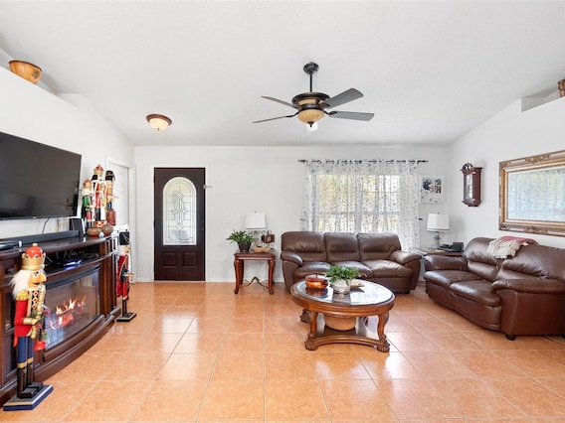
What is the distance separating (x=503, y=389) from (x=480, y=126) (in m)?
3.95

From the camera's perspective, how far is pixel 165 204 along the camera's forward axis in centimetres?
515

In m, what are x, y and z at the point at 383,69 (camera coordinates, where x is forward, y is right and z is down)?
(3.21, 1.14, -1.62)

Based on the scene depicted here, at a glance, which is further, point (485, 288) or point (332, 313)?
point (485, 288)

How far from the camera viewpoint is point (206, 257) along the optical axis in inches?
204

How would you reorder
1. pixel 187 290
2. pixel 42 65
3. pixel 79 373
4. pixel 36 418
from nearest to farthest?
pixel 36 418
pixel 79 373
pixel 42 65
pixel 187 290

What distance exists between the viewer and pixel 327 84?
3.39m

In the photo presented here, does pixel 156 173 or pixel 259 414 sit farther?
pixel 156 173

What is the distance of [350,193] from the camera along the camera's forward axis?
17.4 ft

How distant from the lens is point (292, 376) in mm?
2299

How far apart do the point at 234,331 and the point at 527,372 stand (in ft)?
8.89

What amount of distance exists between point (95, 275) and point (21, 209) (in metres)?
0.98

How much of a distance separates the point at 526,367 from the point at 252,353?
7.95 feet

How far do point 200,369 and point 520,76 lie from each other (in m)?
4.79

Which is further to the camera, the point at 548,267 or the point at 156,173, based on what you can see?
the point at 156,173

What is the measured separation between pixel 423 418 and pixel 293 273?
2.60 metres

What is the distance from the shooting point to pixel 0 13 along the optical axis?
7.46ft

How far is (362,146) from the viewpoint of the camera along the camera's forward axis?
5.38m

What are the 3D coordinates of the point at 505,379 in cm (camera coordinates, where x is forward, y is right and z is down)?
(234, 181, 137)

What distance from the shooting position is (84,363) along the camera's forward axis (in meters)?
2.44

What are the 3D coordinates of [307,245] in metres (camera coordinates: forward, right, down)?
(4.97, 0.44, 0.61)

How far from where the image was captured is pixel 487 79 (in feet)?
11.5

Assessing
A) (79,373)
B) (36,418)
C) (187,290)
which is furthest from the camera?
(187,290)
